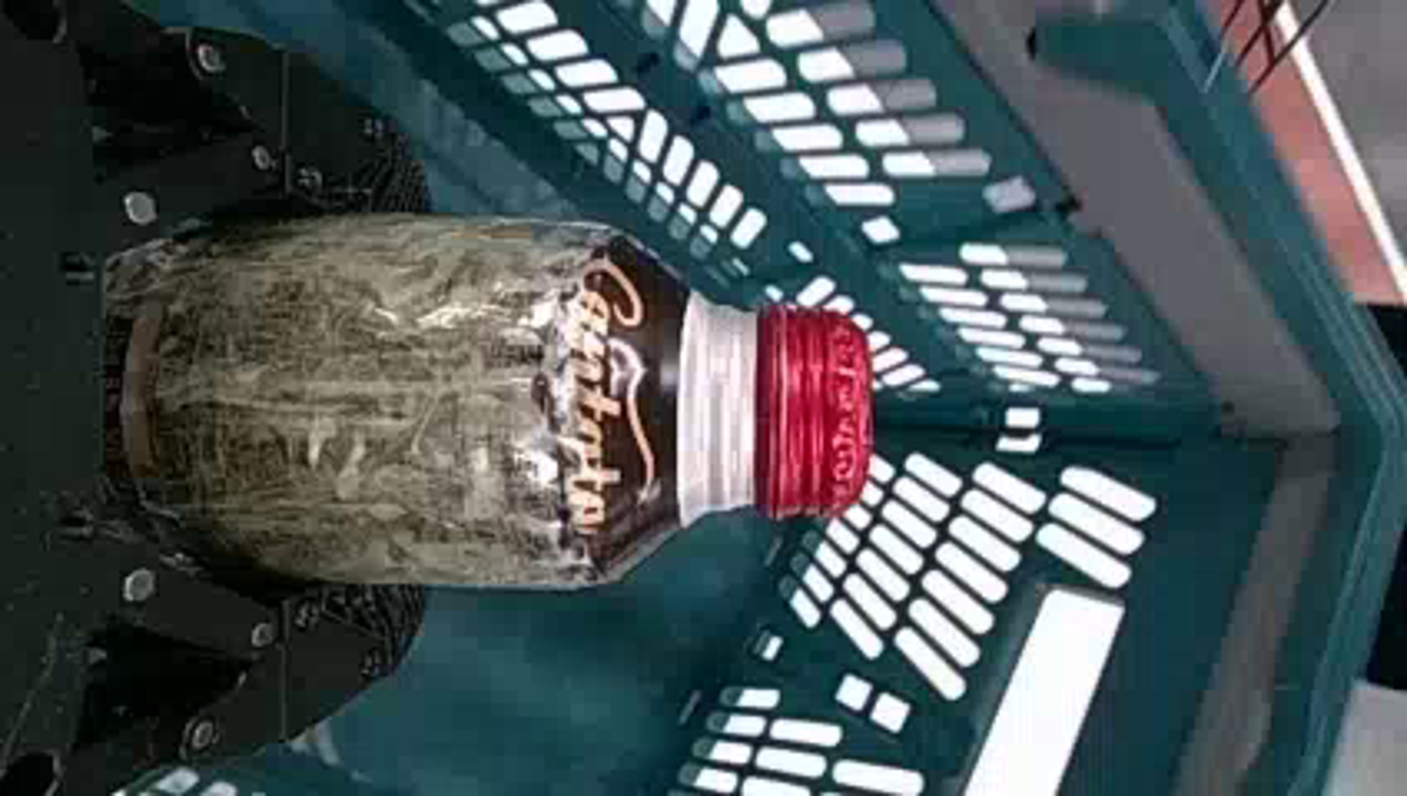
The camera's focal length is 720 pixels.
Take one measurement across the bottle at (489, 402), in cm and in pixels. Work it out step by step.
Real size ≈ 6.5 cm
Opposite edges: (489, 220), (489, 585)
Apparent size = 585 - 220 = 365 px
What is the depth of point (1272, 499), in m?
0.225
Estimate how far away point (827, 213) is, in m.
0.266
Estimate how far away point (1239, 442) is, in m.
0.243
